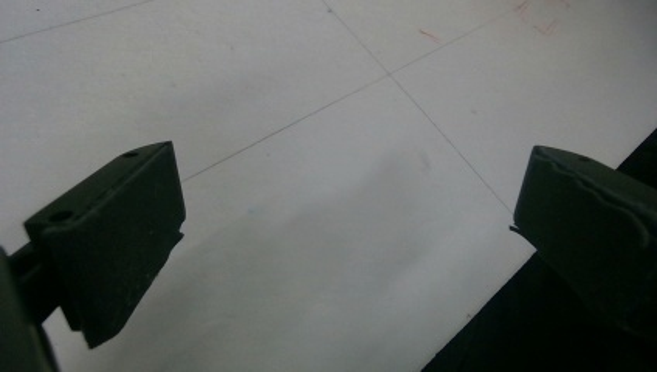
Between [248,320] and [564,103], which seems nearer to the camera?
[248,320]

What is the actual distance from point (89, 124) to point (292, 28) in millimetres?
103

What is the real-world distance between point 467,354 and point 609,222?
85mm

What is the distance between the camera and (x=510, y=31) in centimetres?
20.7

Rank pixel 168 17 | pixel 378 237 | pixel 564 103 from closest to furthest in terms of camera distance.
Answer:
pixel 378 237 → pixel 168 17 → pixel 564 103

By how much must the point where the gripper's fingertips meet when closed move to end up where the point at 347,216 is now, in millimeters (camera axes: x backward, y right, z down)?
(-30, 3, 17)

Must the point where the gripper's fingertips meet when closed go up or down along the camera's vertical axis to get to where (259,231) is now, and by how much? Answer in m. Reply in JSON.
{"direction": "down", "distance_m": 0.022}

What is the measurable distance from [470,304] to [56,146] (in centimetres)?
17.1

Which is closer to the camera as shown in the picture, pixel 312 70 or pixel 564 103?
pixel 312 70

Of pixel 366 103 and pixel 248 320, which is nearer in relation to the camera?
pixel 248 320

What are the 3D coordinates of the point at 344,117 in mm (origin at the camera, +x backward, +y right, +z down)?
(-157, 7, -32)

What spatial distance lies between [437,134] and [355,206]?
5.9 cm

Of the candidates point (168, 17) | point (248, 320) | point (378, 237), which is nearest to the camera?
point (248, 320)

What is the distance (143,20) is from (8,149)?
0.078m

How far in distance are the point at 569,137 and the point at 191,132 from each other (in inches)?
7.58

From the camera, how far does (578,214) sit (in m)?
0.068

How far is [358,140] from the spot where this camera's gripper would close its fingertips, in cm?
4.9

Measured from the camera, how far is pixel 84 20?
5.89 inches

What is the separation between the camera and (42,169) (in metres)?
0.122

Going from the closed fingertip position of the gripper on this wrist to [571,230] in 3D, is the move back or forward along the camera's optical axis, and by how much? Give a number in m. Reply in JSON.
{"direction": "back", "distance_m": 0.038}

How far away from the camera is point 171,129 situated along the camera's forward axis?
0.451 ft

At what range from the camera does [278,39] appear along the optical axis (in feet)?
0.550

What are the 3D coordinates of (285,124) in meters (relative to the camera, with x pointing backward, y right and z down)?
(-0.149, -0.019, -0.027)

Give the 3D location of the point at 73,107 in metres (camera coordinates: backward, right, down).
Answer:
(-0.133, -0.102, -0.031)

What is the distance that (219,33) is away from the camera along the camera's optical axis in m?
0.162

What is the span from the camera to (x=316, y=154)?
14.6 cm

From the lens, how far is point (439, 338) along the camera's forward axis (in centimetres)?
12.5
